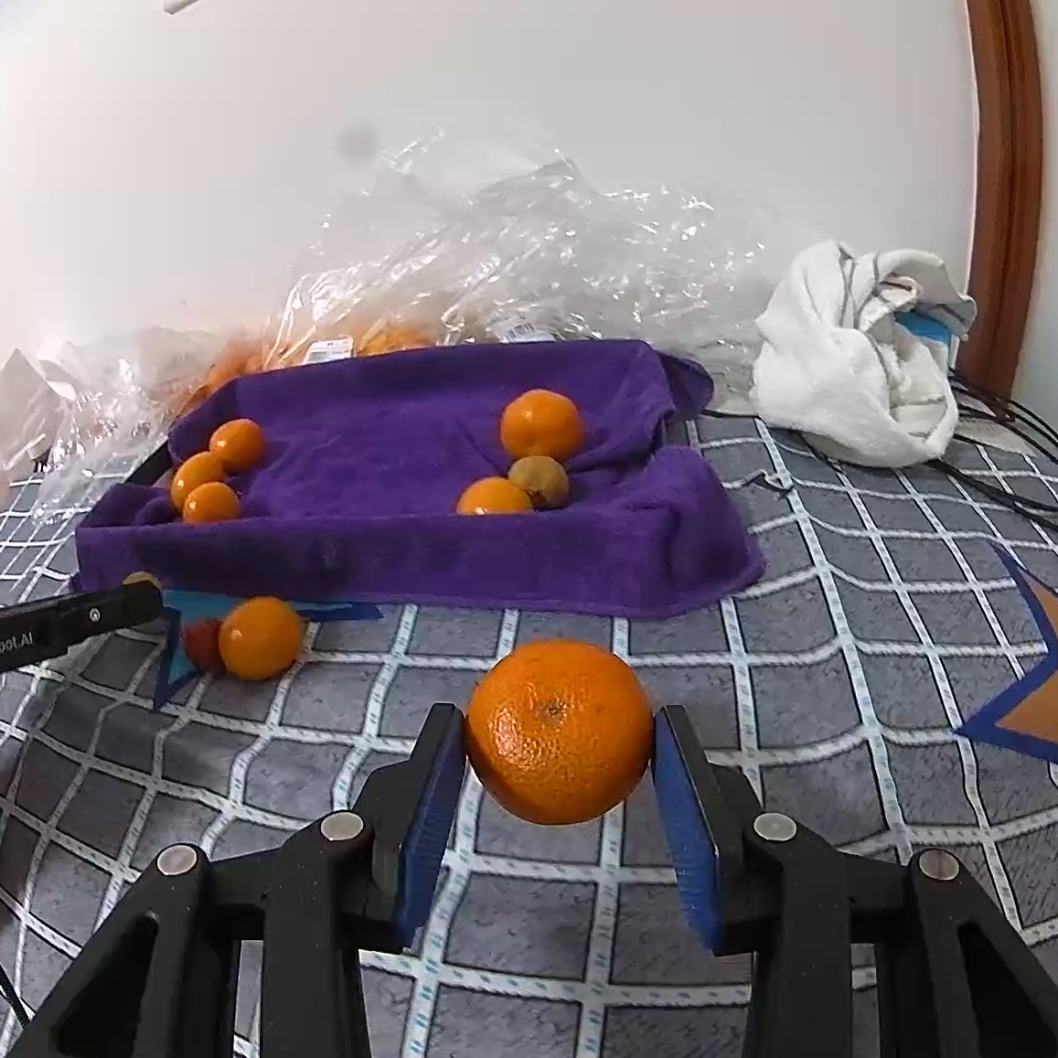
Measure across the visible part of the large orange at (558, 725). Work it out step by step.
Physical size ~ 3.9 cm
Opposite edges: (558, 640), (558, 824)
Size in the image = 824 - 640 = 184 px
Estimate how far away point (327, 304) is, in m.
0.443
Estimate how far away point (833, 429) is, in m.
0.271
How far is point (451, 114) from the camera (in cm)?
37.3
